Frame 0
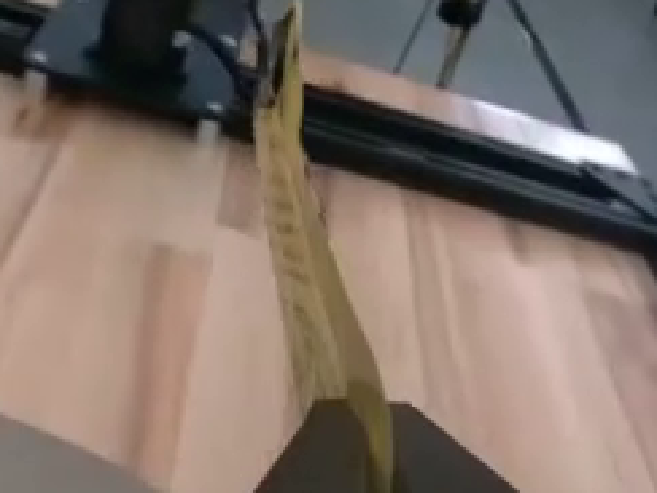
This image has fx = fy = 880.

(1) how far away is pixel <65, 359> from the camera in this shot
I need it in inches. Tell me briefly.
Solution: That's 14.0 inches.
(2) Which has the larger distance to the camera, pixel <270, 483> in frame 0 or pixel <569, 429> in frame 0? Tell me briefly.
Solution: It would be pixel <569, 429> in frame 0.
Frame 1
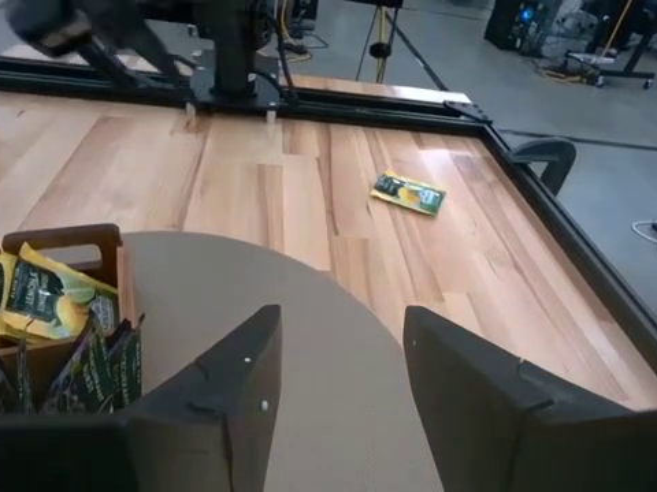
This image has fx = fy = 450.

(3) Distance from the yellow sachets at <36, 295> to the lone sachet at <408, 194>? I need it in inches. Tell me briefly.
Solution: approx 14.8 inches
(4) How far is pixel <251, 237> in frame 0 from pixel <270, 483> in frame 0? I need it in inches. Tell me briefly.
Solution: Just about 15.6 inches.
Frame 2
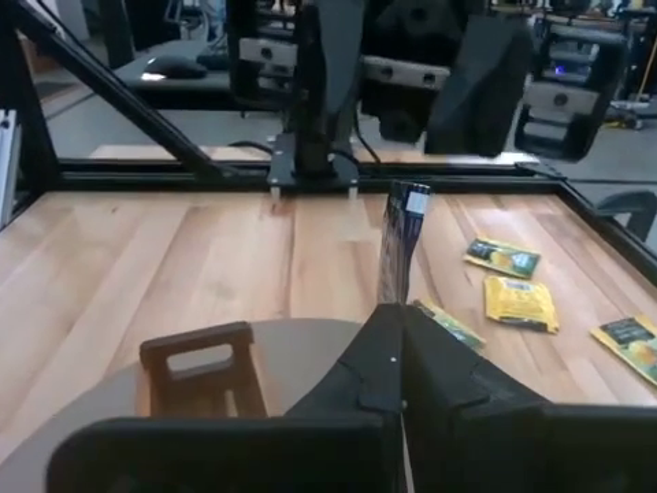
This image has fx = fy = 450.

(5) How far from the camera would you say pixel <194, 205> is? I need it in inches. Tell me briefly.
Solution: Its depth is about 23.1 inches.
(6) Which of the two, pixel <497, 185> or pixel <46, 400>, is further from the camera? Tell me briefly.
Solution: Farther: pixel <497, 185>
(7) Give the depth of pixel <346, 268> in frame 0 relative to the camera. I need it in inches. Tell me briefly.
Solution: Approximately 18.9 inches.
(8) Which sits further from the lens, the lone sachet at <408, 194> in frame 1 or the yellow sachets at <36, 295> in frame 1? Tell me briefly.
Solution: That would be the lone sachet.
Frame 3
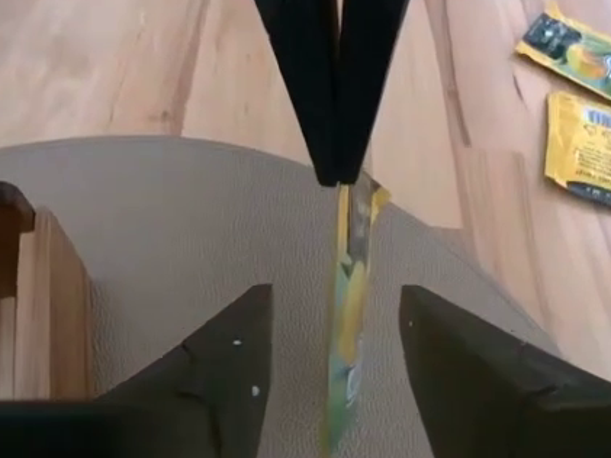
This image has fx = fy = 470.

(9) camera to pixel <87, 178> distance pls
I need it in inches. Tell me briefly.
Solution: It's 7.9 inches away.
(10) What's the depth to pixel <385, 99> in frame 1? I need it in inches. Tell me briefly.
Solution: Depth: 26.9 inches.
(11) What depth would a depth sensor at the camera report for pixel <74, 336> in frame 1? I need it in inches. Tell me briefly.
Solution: Pixel <74, 336> in frame 1 sits about 9.4 inches away.
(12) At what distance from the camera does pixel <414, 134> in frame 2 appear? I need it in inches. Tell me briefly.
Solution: It's 9.0 inches away.
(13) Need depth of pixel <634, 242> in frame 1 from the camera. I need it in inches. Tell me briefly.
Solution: The depth is 83.4 inches.
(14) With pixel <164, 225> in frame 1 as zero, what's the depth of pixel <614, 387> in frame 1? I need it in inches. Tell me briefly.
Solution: That's about -2.3 inches.
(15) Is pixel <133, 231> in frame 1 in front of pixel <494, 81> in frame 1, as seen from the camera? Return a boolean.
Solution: True
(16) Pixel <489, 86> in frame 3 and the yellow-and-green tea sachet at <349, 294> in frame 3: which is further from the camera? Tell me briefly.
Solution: Farther: pixel <489, 86> in frame 3
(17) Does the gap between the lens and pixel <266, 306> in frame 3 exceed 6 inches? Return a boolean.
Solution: False
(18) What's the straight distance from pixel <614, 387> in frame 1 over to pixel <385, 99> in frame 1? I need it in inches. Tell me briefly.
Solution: 19.4 inches
